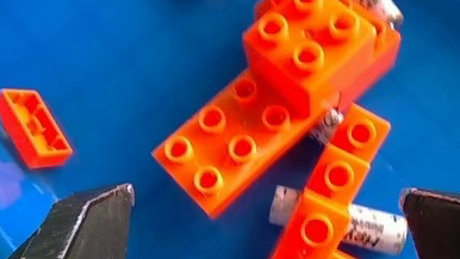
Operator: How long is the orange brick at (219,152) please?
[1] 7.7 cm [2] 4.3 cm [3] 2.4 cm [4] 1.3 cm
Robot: [2]
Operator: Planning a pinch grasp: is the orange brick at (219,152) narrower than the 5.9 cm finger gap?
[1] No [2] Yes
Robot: [2]
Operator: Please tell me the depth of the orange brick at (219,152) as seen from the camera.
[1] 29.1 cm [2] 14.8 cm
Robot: [2]
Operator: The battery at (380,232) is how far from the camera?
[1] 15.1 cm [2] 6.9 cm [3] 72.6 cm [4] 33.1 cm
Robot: [1]
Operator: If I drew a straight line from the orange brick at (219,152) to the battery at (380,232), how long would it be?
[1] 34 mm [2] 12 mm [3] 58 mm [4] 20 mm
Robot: [3]
